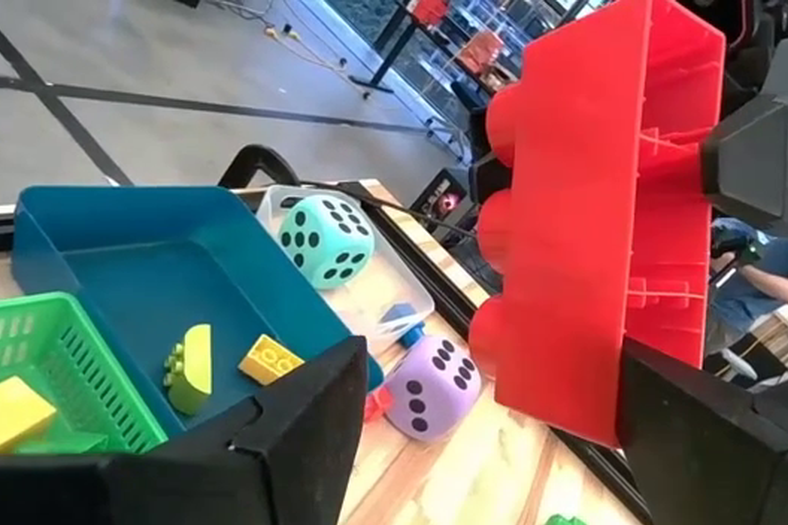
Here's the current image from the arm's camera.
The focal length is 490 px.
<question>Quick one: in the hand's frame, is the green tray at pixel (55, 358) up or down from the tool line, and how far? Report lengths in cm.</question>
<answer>down 10.2 cm</answer>
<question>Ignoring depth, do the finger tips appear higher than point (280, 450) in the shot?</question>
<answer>yes</answer>
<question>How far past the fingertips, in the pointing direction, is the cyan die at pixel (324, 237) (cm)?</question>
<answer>40.7 cm</answer>
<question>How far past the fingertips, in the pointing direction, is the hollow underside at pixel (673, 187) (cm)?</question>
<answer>3.9 cm</answer>
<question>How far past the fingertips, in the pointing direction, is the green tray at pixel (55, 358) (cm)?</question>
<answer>17.3 cm</answer>
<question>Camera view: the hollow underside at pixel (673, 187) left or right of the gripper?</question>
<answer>right</answer>
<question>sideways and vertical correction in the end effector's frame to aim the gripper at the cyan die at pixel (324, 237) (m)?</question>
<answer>left 0.143 m / down 0.087 m</answer>
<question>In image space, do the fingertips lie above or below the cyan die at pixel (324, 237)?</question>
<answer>below</answer>
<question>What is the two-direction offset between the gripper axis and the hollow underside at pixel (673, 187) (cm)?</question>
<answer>right 5.4 cm / up 3.2 cm</answer>
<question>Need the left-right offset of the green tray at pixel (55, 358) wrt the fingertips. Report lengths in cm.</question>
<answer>left 26.2 cm</answer>
